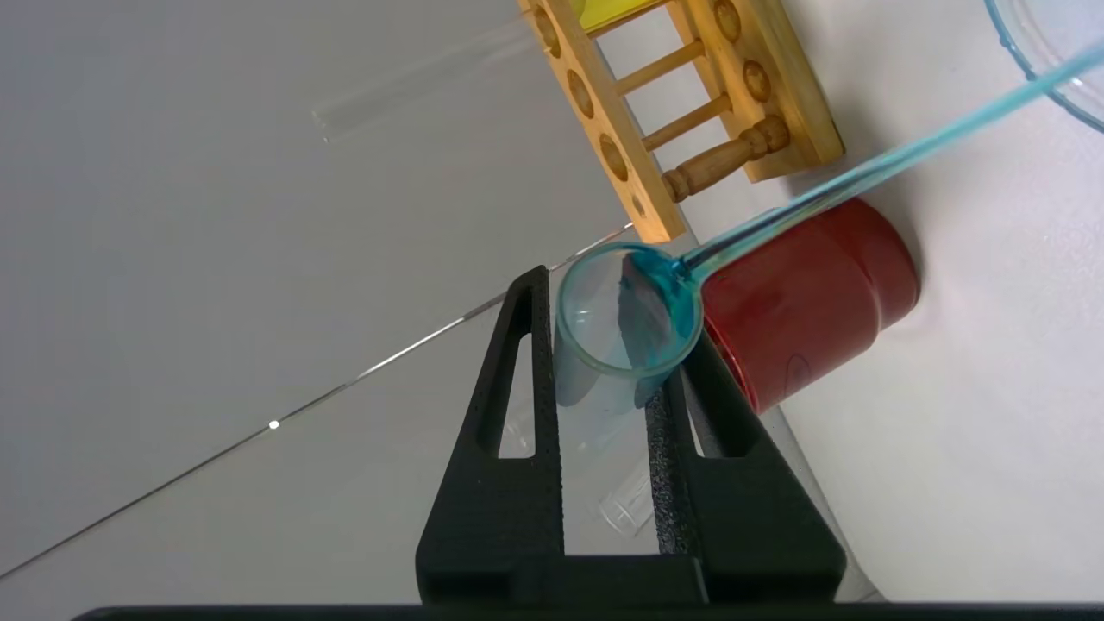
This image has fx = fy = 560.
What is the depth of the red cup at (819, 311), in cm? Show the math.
True size ≈ 6.2 cm
Edges: (776, 239), (848, 359)
Size in pixels = sqrt((848 - 776)^2 + (359 - 239)^2) = 140 px
Distance from the camera = focal length * true size / size in pixels = 560 * 6.2 / 140 = 24.8 cm
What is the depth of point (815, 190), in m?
0.27
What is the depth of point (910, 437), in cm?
31.3
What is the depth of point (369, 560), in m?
0.46
